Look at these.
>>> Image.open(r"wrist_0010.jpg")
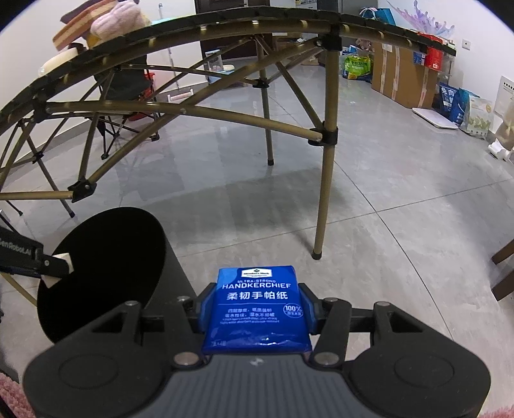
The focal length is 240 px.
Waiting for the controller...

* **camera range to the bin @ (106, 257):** 34 cm
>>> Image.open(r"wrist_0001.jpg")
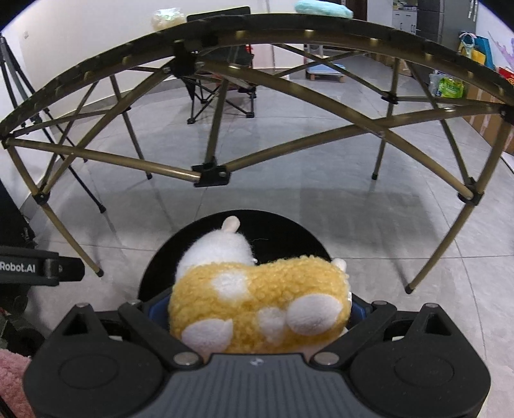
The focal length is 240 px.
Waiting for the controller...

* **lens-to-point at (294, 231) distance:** 28 cm
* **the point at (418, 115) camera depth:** 20 cm
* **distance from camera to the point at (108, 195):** 79 cm
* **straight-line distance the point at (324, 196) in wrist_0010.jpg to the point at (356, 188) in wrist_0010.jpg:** 37 cm
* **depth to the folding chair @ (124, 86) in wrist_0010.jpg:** 103 cm
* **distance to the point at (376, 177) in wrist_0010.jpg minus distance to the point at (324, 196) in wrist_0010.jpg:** 34 cm
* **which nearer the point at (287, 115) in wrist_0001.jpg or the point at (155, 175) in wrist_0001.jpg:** the point at (155, 175) in wrist_0001.jpg
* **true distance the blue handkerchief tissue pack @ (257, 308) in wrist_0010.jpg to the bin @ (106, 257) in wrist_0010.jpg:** 35 cm
